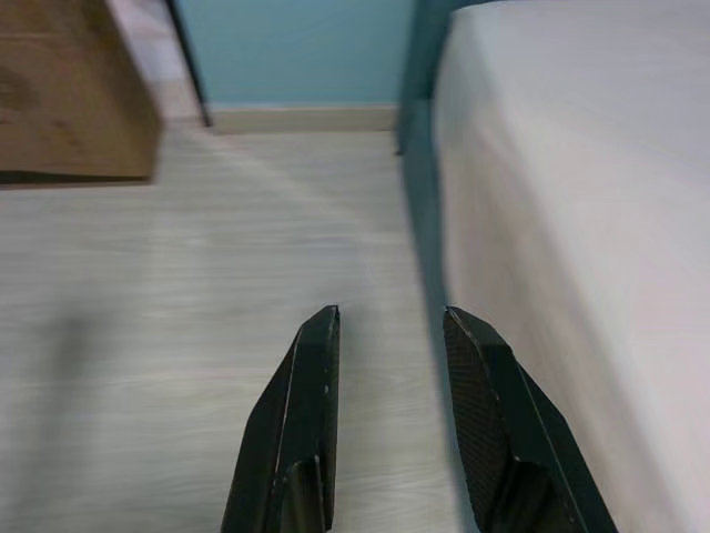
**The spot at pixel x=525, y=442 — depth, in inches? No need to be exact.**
3 in.

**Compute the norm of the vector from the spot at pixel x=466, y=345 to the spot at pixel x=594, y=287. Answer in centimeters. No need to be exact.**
Just about 33 cm.

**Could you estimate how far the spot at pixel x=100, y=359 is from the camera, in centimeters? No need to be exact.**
Somewhere near 80 cm.

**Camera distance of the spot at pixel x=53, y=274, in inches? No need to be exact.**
The camera is 33 in from the spot at pixel x=53, y=274.

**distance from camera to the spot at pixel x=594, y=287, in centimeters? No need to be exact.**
Around 37 cm.

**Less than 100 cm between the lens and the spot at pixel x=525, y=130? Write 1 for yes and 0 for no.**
1

